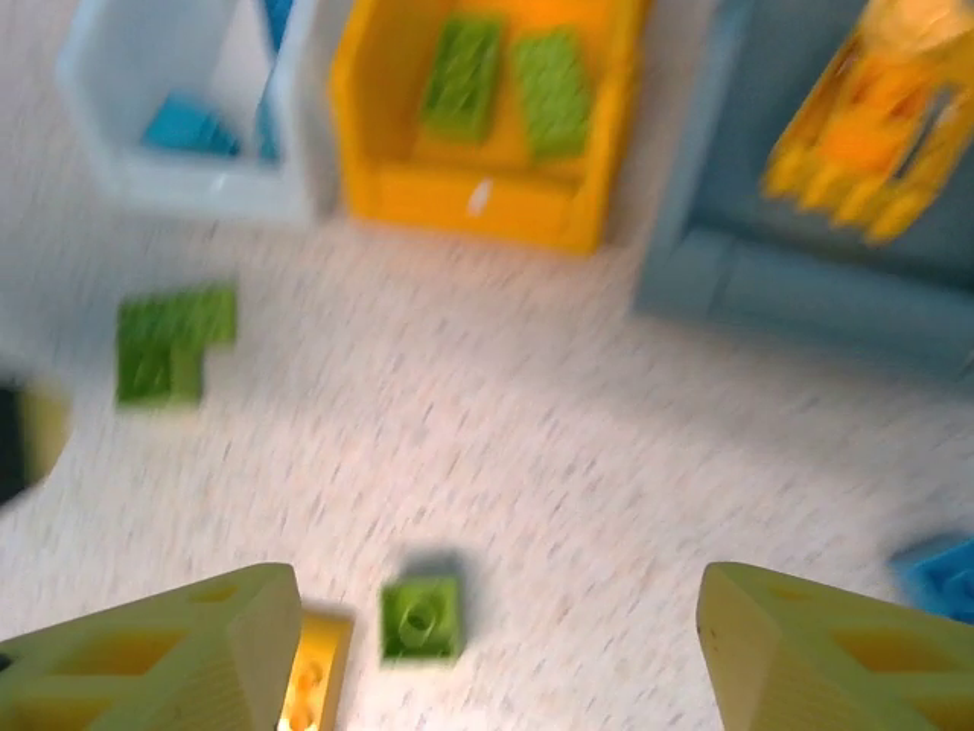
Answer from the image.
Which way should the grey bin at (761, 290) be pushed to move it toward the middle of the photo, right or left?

Left

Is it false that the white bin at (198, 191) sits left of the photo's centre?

No

